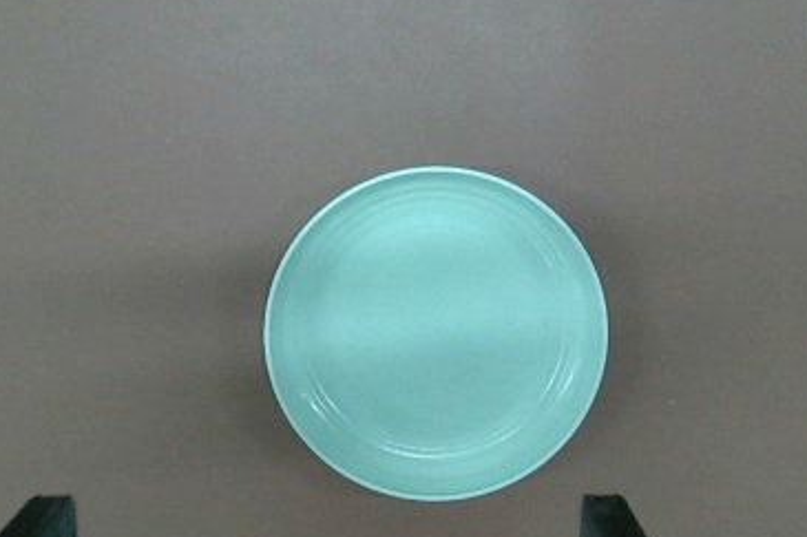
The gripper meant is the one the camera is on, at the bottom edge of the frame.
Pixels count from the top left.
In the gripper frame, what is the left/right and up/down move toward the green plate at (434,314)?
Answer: You'd move 3.9 centimeters to the right and 4.1 centimeters down.
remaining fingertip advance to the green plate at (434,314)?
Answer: Close to 34.2 centimeters.
